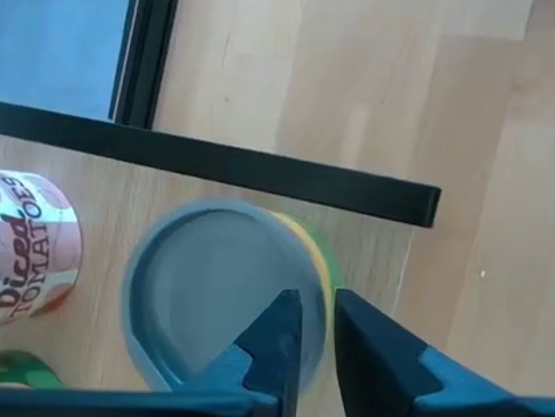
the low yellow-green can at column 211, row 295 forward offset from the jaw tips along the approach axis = 21 mm
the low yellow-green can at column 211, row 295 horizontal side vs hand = left
